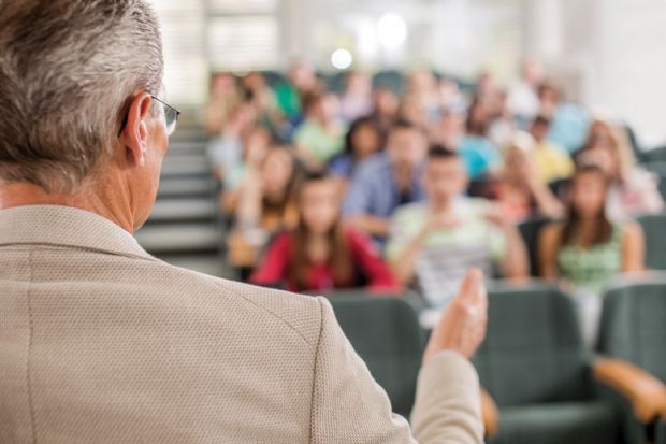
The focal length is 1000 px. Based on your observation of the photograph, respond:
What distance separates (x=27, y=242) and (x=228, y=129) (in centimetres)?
752

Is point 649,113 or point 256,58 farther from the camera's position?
point 256,58

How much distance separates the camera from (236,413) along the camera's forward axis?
878 millimetres

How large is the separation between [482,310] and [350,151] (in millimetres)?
5597

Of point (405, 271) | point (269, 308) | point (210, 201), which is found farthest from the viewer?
point (210, 201)

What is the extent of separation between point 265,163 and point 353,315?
211cm

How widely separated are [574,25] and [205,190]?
5.35 metres

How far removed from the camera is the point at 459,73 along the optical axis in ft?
45.4

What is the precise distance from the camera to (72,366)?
2.77 feet

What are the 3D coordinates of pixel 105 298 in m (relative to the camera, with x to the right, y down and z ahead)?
(-0.20, 0.07, 0.87)

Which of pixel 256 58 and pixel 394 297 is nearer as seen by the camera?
pixel 394 297

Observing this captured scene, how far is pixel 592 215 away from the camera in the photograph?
15.2 ft

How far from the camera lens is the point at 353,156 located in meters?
6.75

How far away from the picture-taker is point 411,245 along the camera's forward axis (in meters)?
4.29

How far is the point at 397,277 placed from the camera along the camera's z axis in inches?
169

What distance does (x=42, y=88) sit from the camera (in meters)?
0.86

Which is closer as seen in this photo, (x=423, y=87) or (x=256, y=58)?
(x=423, y=87)

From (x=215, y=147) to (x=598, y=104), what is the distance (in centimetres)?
500

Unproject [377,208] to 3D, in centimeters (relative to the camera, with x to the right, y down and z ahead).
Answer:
(25, -8, 563)

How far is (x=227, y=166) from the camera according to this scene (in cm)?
754

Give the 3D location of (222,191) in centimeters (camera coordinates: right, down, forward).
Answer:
(-80, -22, 730)

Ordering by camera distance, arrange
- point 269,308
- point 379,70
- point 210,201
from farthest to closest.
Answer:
point 379,70
point 210,201
point 269,308

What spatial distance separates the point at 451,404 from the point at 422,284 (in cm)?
326
